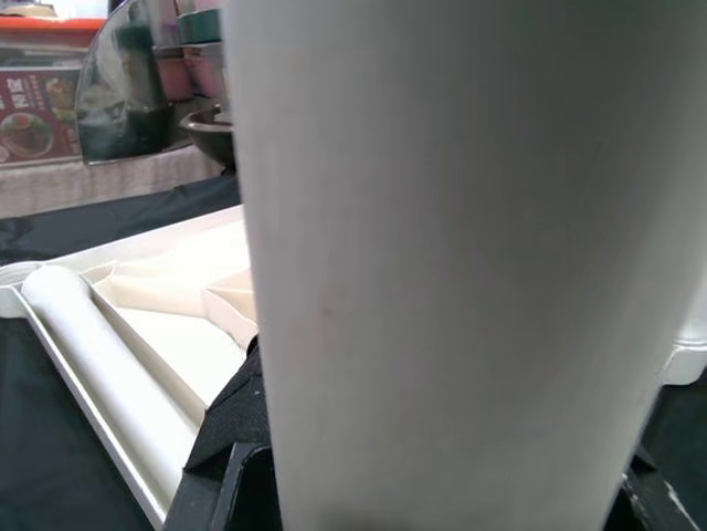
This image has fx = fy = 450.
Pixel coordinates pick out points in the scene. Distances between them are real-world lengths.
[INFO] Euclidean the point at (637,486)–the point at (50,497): 30.0 cm
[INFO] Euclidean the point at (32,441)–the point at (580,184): 35.2 cm
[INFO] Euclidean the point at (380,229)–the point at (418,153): 0.9 cm
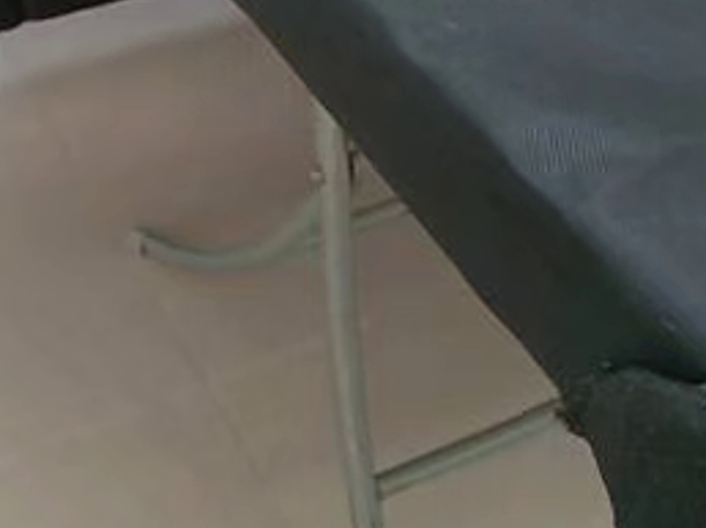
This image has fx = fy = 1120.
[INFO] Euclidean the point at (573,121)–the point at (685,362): 4.2 cm
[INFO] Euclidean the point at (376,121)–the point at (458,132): 3.2 cm
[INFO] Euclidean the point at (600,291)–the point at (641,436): 4.7 cm
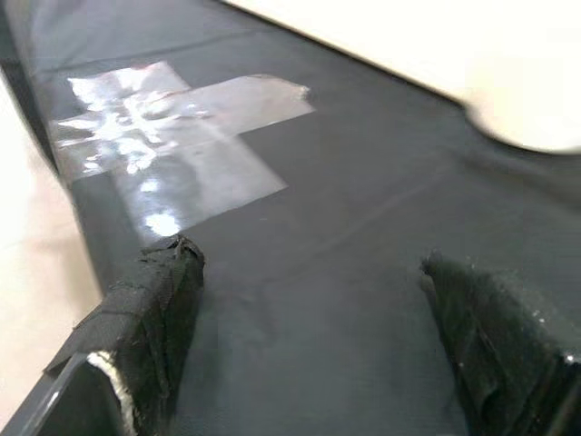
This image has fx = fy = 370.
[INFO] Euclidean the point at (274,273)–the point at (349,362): 3.8 cm
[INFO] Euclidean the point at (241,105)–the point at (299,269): 13.0 cm
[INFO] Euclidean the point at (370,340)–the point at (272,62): 22.5 cm
